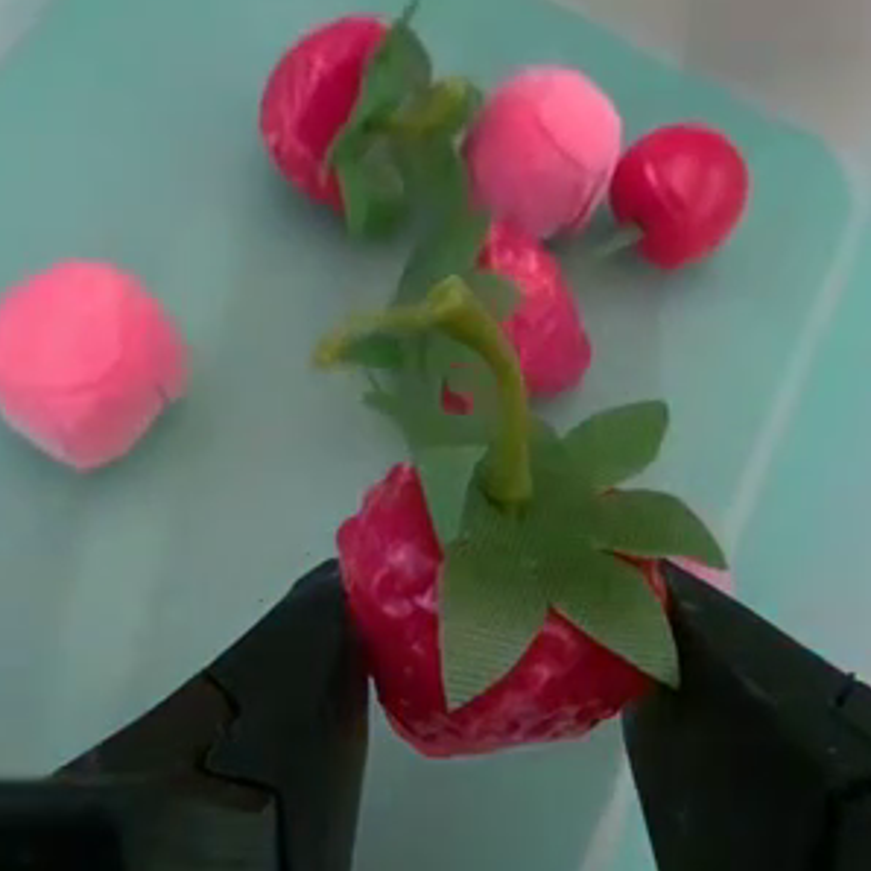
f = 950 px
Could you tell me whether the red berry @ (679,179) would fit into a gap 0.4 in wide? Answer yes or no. No.
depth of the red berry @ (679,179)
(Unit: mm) 174 mm.
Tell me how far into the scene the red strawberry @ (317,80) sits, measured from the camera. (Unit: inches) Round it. 7 in.
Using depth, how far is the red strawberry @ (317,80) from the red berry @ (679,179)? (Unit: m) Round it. 0.07 m.
